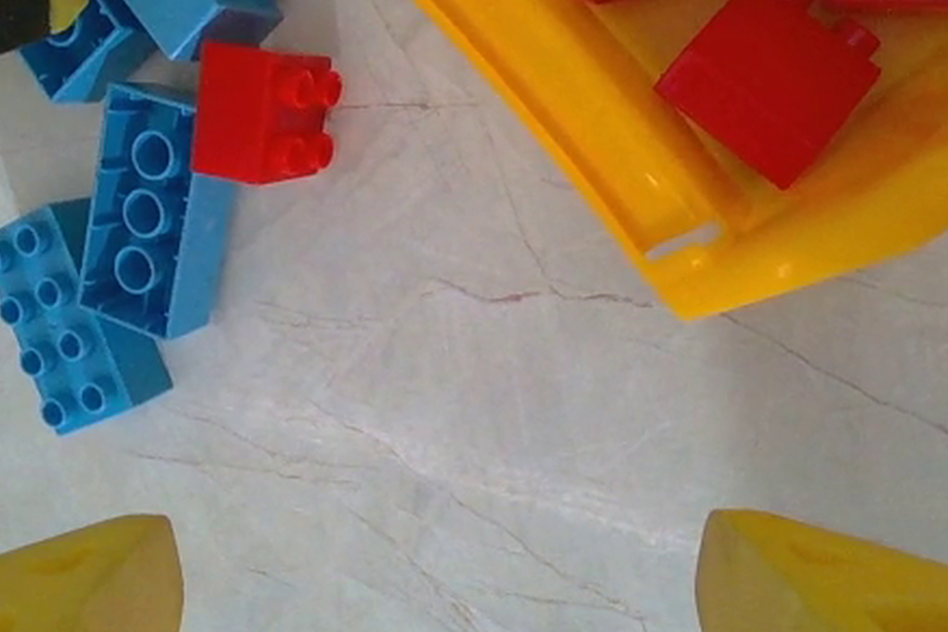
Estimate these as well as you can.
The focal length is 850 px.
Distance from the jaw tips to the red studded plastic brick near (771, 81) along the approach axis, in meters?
0.089 m in the pointing direction.
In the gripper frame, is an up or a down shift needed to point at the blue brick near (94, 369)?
Move the gripper down.
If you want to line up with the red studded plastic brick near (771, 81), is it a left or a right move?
I'm going with right.
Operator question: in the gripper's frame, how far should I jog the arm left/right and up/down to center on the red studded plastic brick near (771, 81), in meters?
Shift 0.064 m right and 0.028 m up.
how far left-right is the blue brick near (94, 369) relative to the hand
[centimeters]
9.6 cm left.
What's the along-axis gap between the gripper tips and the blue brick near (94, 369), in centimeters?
About 13.3 cm along the axis.
